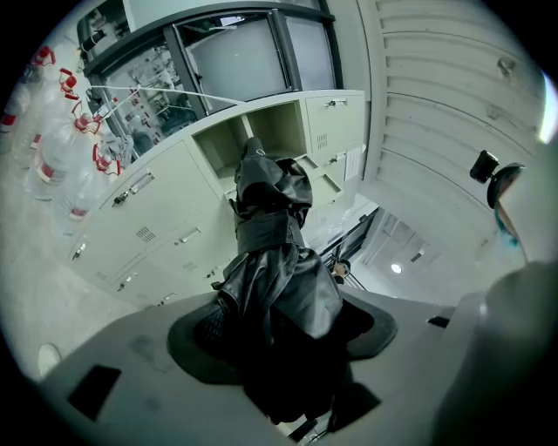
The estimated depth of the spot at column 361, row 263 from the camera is four thousand three hundred seventeen millimetres.
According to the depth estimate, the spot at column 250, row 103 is three hundred forty millimetres from the camera.
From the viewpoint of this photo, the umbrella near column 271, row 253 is one hundred two millimetres away.
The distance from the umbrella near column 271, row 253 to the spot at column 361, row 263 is five thousand three hundred ninety-four millimetres.
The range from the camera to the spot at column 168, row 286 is five hundred seventy-five millimetres.
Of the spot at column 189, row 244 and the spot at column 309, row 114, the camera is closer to the spot at column 309, row 114.
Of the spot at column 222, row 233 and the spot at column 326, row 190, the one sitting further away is the spot at column 222, row 233.
